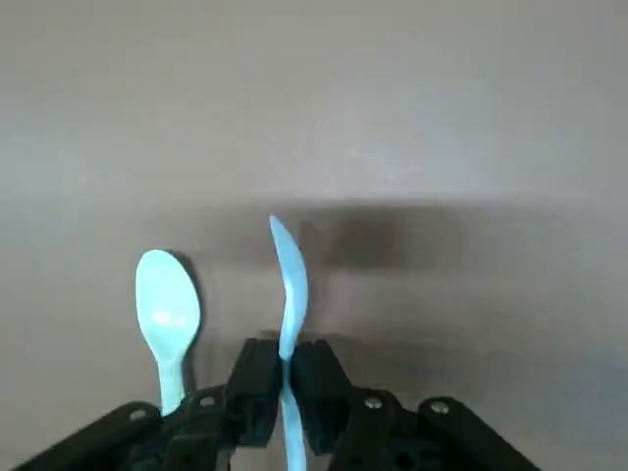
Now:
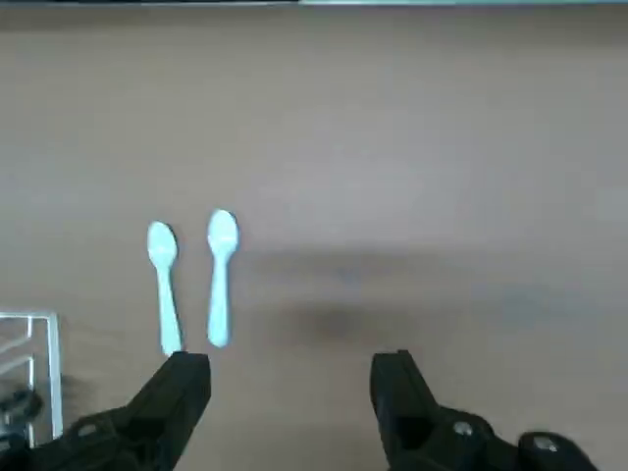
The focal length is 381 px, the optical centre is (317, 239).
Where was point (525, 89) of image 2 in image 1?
out of view
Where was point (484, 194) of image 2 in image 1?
out of view
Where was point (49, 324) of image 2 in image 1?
out of view
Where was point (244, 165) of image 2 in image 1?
[369, 107]
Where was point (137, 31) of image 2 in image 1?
out of view
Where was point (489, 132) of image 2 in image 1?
out of view
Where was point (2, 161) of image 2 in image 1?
out of view
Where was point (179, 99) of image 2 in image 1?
out of view
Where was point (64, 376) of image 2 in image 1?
out of view
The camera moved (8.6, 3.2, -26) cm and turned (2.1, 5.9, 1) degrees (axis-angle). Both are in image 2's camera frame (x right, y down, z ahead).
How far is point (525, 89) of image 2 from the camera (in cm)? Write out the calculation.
Match in image 1: out of view, so can't triangulate
Depth ~ 40.1 cm
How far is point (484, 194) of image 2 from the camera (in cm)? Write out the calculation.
Match in image 1: out of view, so can't triangulate
Depth ~ 41.1 cm
